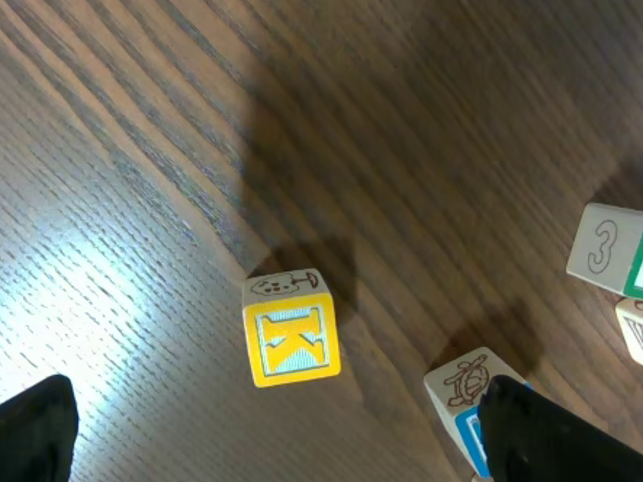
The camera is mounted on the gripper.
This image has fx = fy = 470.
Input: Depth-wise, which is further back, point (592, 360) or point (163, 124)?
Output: point (592, 360)
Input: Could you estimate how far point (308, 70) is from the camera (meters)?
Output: 0.167
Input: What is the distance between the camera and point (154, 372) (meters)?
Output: 0.182
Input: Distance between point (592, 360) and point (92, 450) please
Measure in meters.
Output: 0.214
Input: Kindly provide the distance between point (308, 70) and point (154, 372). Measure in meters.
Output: 0.129
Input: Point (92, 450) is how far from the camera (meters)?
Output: 0.184
